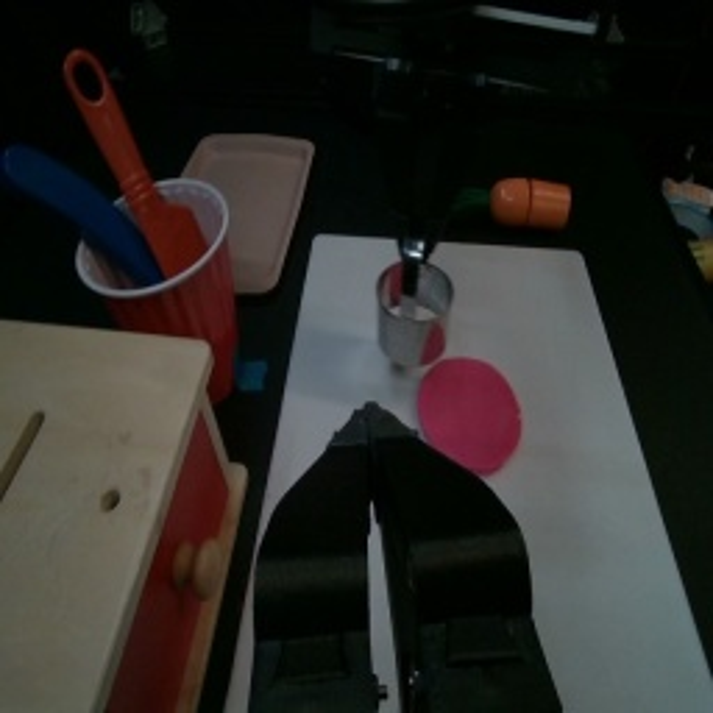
Give the pixel coordinates of a cutting board.
(597, 488)

Any box in view? Return a boolean.
true

I want to know how far pixel (644, 338) is from the camera. Use centimeters. Don't use digits.
thirty-eight centimetres

